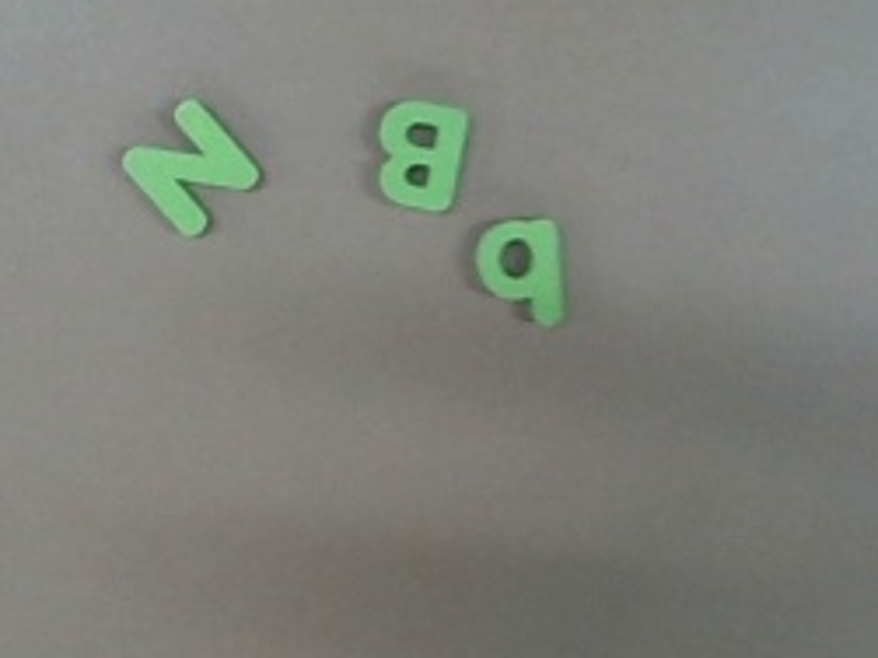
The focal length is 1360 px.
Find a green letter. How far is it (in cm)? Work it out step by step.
Pixel: (421, 131)
Opposite edges: (423, 103), (423, 208)
Size in pixels = 208 - 103 = 105 px
Physical size ≈ 3.1 cm
Depth = focal length · physical size / size in pixels = 1360 · 3.1 / 105 = 40.2 cm
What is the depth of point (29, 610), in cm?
42.6
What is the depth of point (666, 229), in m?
0.416
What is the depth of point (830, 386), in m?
0.427
